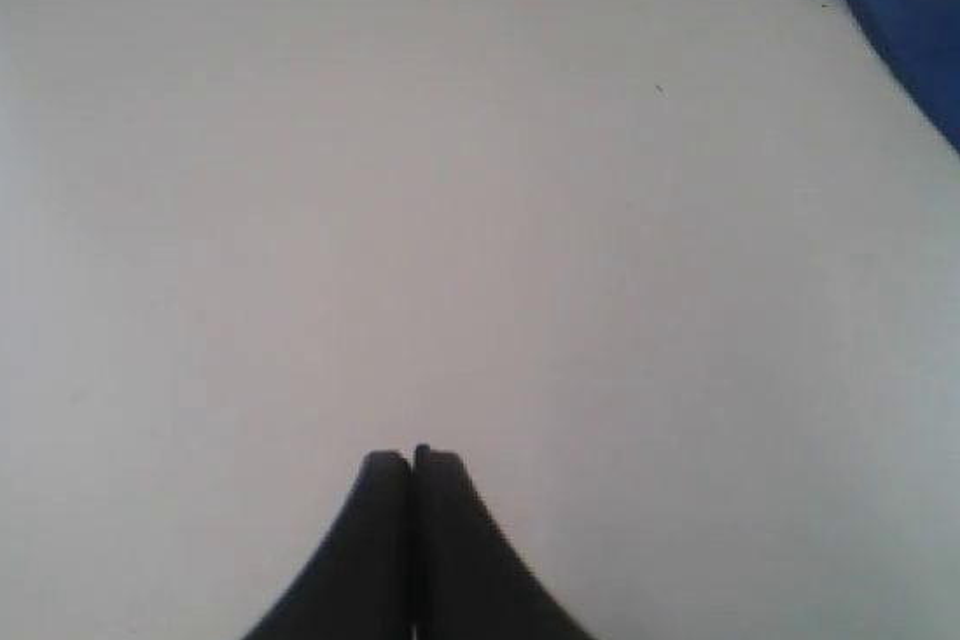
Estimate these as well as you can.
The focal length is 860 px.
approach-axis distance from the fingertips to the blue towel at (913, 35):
0.306 metres
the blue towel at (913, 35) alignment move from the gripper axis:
Right 0.231 metres; up 0.039 metres
